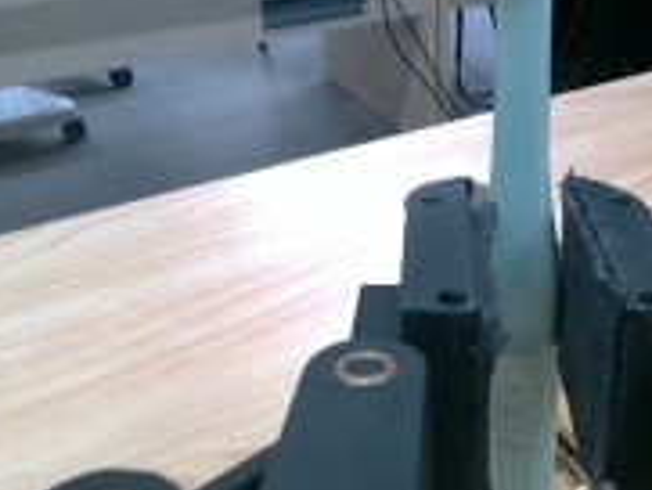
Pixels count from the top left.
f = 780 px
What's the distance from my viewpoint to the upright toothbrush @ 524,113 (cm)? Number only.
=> 9.1
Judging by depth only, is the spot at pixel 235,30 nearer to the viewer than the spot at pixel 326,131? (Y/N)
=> Y
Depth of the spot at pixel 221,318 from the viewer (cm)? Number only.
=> 31.7
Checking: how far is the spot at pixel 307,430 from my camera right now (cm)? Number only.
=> 6.5
